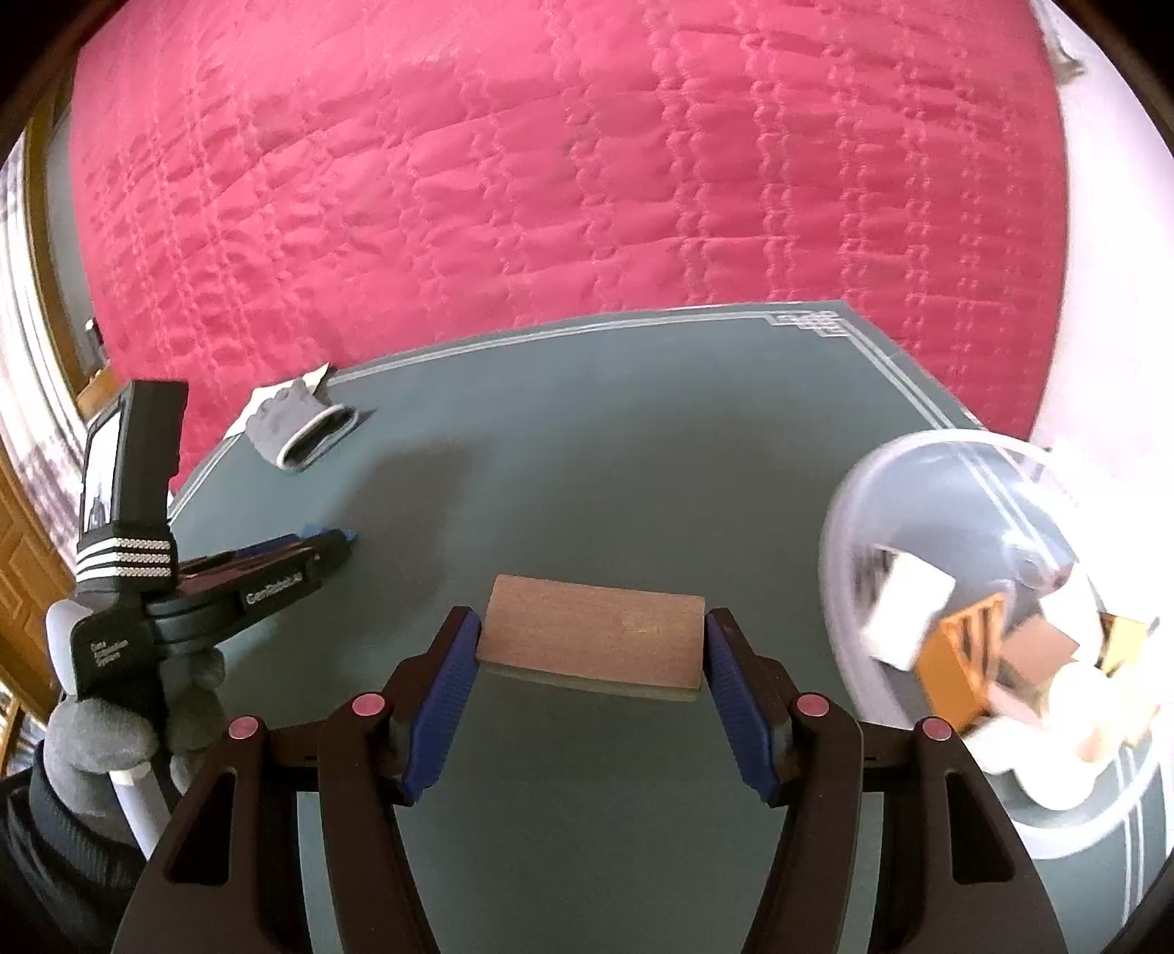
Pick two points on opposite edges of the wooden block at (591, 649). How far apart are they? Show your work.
True size ≈ 2.9 cm
Endpoints: (587, 691), (598, 586)
Size in the image = sqrt((598 - 587)^2 + (691 - 586)^2) = 106 px
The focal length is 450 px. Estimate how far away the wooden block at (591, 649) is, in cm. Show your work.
Distance = focal length * true size / size in the image = 450 * 2.9 / 106 = 12.3 cm
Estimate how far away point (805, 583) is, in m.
0.187
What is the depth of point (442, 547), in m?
0.241
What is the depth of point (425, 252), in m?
0.435
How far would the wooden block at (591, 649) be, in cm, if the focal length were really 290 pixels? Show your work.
Distance = focal length * true size / size in the image = 290 * 2.9 / 106 = 7.9 cm
